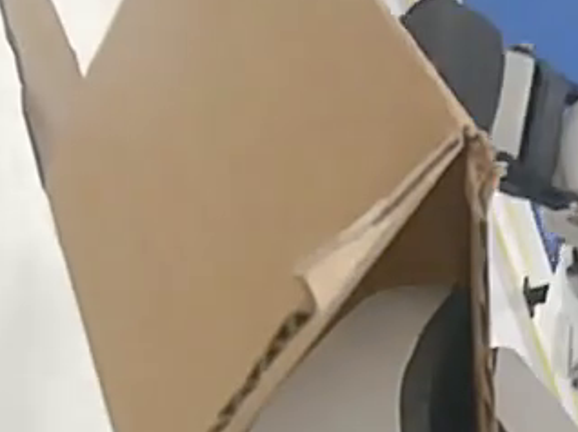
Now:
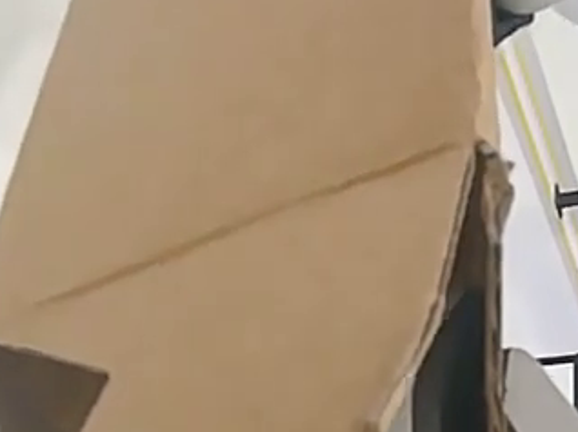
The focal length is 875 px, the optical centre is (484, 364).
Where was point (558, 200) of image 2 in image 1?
out of view
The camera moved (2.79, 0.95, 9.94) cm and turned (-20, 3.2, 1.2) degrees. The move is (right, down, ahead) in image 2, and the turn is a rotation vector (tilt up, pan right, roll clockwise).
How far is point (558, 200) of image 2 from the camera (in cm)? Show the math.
In image 1: out of view, so can't triangulate
Depth by eye: about 426.3 cm
